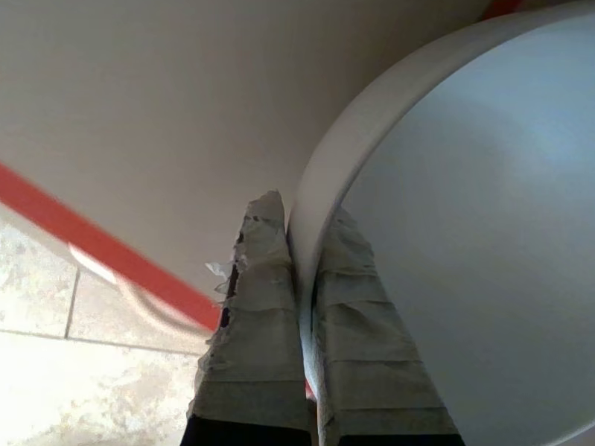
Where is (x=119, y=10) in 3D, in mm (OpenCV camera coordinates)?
(-50, -59, 133)

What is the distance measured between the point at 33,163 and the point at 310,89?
8.6cm

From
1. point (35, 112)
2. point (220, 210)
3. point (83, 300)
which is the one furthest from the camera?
point (83, 300)

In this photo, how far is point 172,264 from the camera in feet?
0.50

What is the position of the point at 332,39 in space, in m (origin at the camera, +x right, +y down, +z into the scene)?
(0.011, -0.057, 0.155)

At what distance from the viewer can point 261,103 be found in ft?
0.50

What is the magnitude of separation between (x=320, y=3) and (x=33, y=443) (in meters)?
0.69

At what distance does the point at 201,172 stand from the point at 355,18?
0.07 m

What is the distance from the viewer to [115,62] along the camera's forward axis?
13.5 cm

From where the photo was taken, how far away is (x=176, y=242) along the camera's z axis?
0.495ft

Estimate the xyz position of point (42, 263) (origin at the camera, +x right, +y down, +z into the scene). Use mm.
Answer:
(-322, 51, 584)

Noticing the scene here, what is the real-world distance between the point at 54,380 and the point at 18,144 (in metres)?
0.58

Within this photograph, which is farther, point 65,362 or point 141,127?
point 65,362

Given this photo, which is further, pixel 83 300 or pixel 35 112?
pixel 83 300

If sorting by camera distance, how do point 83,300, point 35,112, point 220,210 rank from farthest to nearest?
1. point 83,300
2. point 220,210
3. point 35,112

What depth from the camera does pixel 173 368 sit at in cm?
66.3

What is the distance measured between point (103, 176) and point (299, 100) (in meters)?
0.07

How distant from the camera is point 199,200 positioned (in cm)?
15.1

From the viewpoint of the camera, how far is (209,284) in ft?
0.52

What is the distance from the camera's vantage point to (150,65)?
138mm

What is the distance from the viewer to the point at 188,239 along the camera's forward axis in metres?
0.15

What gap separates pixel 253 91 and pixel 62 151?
59 millimetres
